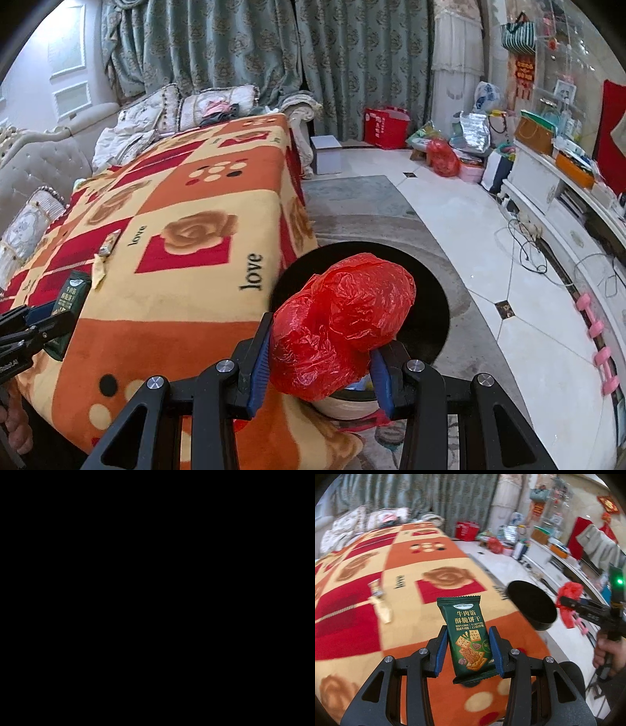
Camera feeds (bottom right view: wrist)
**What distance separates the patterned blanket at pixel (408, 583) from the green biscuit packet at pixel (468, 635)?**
approximately 24.3 centimetres

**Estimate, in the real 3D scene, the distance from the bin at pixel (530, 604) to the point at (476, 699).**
approximately 42.1 centimetres

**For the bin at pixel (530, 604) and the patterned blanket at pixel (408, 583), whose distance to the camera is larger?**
the bin

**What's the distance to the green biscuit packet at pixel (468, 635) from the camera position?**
approximately 11.0 centimetres

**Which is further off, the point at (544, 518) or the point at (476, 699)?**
the point at (544, 518)

